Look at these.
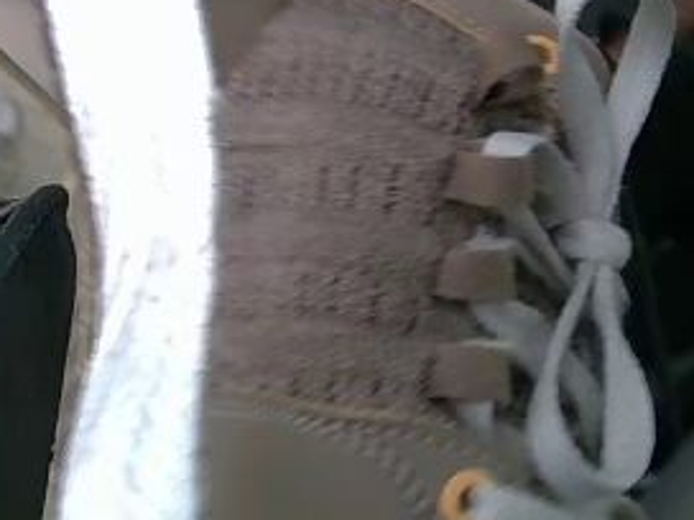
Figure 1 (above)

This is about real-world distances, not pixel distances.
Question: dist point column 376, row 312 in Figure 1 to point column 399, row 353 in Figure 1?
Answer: about 0.7 cm

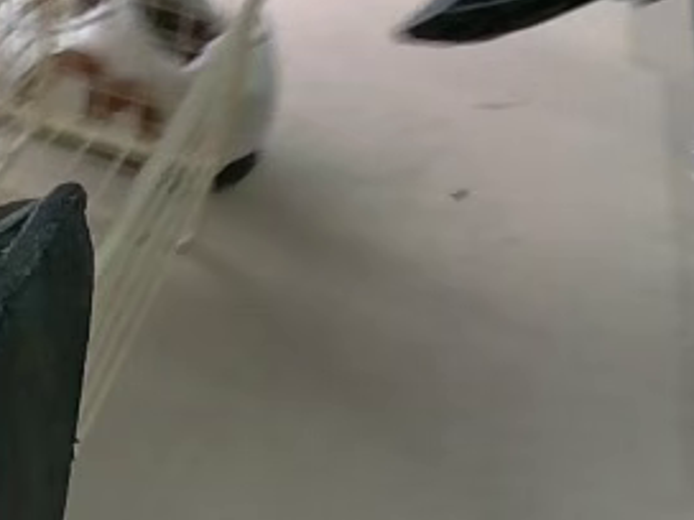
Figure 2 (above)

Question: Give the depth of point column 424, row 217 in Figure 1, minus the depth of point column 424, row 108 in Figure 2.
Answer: -30.5 cm

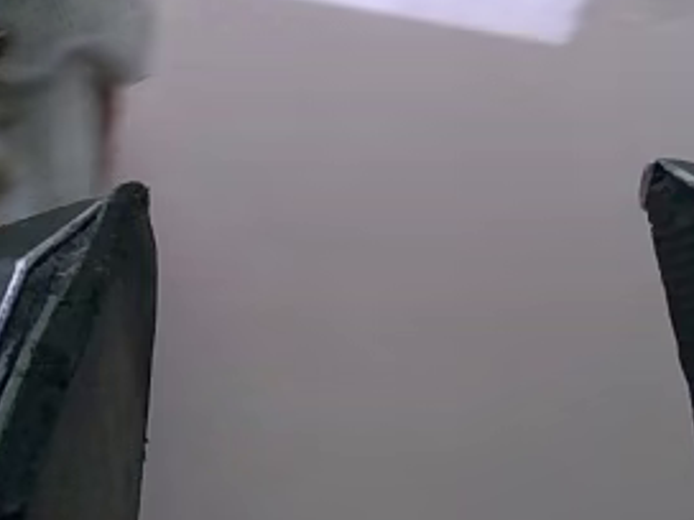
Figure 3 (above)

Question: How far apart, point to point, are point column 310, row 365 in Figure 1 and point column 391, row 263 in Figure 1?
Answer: about 2.3 cm

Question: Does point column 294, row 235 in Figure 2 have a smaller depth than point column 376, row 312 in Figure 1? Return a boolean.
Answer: false

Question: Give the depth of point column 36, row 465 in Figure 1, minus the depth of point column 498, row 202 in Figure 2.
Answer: -33.6 cm

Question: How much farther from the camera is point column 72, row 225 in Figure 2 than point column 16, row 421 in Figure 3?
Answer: 3.0 cm

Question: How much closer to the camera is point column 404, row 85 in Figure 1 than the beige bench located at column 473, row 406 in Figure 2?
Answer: 16.9 cm

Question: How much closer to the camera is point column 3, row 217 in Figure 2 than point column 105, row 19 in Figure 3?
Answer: 7.3 cm

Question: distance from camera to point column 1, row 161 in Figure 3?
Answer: about 14.4 cm

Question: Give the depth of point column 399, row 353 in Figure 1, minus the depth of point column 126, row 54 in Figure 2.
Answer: -21.5 cm

